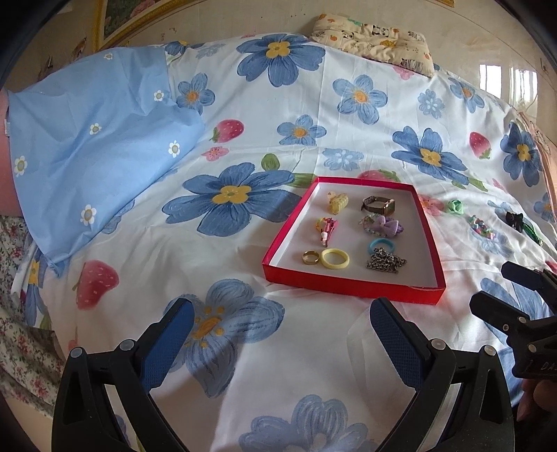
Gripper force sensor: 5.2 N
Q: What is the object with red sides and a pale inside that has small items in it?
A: a shallow box
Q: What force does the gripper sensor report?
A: 5.2 N
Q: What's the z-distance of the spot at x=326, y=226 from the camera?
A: 38.4 cm
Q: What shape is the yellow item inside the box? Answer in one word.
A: ring
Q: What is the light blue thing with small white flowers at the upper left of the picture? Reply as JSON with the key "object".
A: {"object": "pillow"}
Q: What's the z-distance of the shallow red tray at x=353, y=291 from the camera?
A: 25.7 cm
